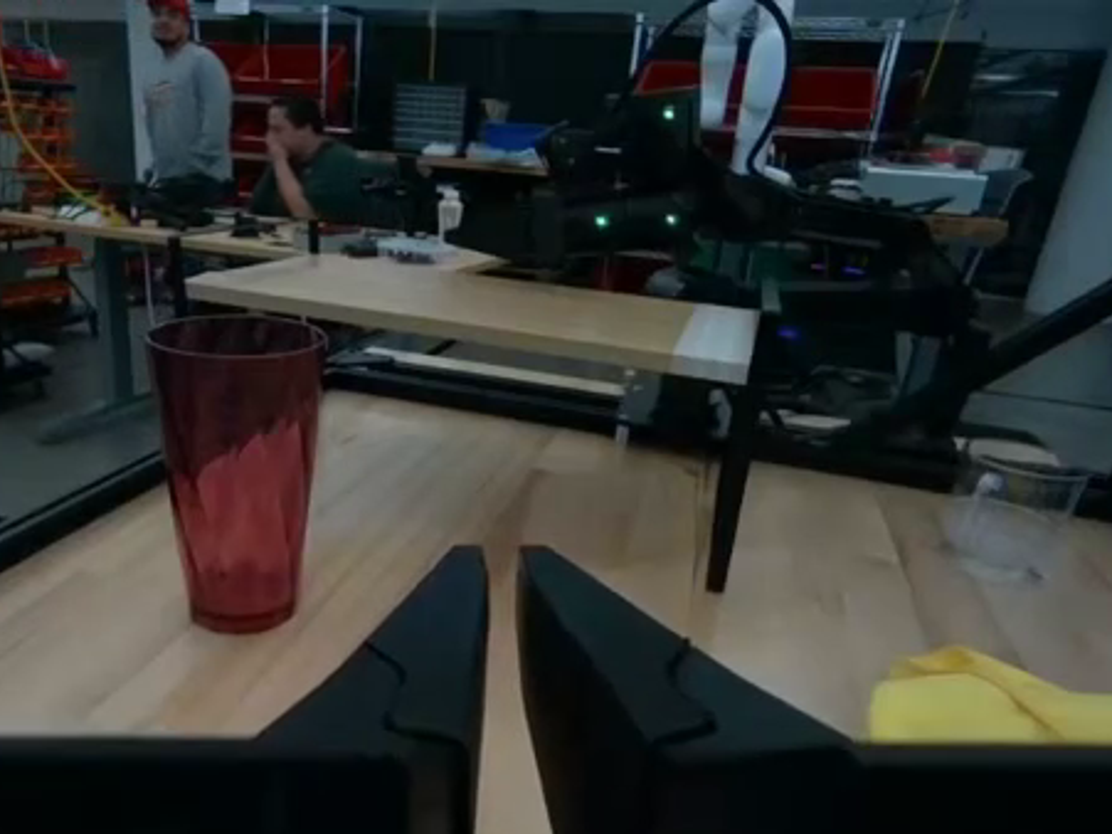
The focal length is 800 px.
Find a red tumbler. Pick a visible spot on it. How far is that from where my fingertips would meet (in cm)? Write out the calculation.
Where the fingertips would meet: pixel (515, 591), depth ≈ 11.0 cm
Red tumbler: pixel (235, 361), depth ≈ 37.5 cm
Ahead = object depth − fingertip depth = 37.5 − 11.0 = 26.5 cm
Right of the fingertips ≈ -10.7 cm
Down from the fingertips ≈ -6.1 cm
Total distance = √(ahead² + right² + down²) = √(26.5² + (-10.7)² + (-6.1)²) = 29.2 cm
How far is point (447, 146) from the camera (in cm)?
433.4
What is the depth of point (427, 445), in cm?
73.0
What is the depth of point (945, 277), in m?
0.754
